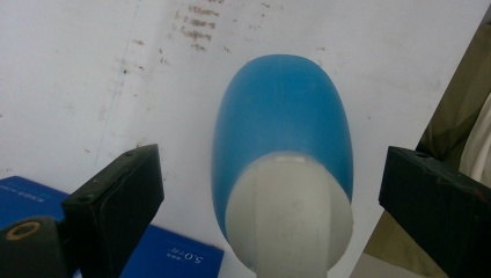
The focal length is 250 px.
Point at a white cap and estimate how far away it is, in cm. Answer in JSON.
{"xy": [288, 216], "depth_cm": 5.6}
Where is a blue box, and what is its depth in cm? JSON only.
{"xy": [169, 256], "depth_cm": 23.6}
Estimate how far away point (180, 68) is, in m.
0.24
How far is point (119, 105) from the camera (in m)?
0.25
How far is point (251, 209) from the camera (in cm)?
6.1
